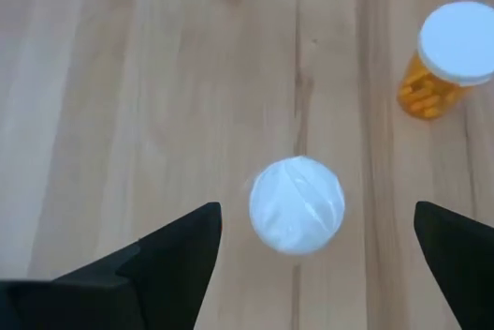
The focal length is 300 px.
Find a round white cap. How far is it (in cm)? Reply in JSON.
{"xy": [297, 194], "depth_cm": 14.2}
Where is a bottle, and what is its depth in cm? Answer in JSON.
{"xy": [461, 54], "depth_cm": 15.1}
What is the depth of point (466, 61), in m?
0.15
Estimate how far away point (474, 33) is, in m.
0.15
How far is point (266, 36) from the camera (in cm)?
23.7
